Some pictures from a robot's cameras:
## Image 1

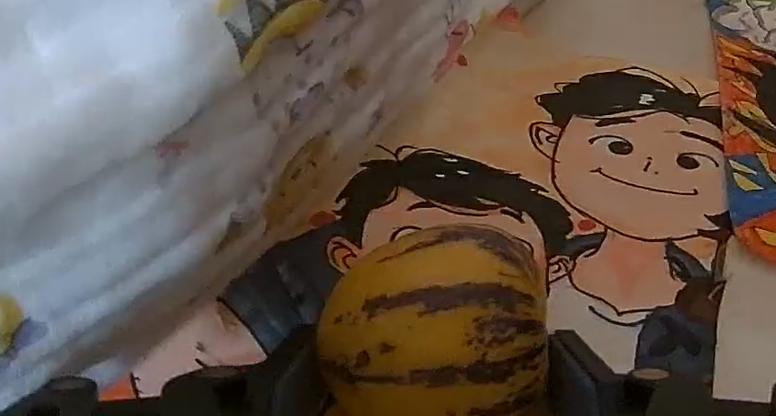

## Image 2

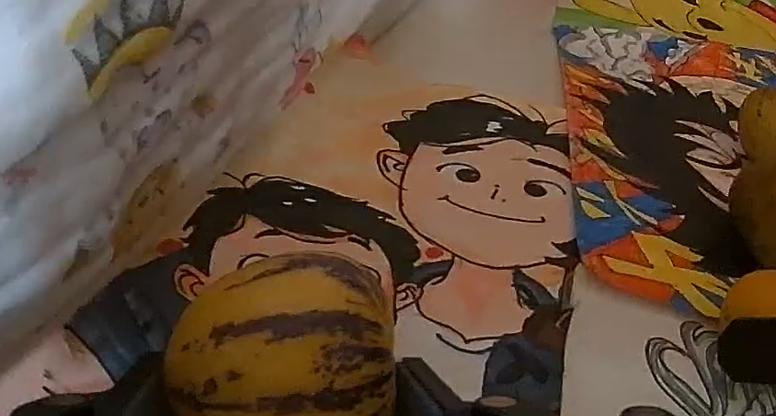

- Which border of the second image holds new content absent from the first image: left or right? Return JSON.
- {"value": "right"}
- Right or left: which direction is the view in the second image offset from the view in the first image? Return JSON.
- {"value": "right"}
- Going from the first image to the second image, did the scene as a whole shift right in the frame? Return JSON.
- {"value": "no"}
